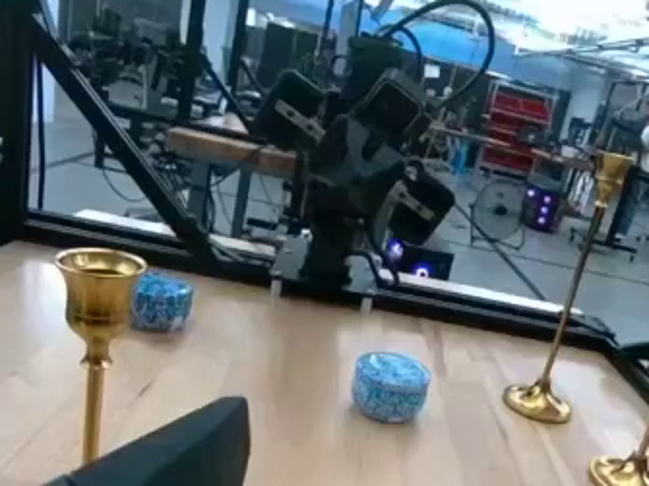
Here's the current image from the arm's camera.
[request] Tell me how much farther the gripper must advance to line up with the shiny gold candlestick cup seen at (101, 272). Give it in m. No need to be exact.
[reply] 0.14
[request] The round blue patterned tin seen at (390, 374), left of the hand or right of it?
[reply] left
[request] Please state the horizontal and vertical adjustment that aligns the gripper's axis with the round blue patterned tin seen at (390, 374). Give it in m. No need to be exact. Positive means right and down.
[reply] -0.03, 0.16
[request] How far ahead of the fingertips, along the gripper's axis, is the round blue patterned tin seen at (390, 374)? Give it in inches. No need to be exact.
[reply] 14
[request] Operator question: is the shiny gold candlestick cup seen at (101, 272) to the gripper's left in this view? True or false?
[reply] True.
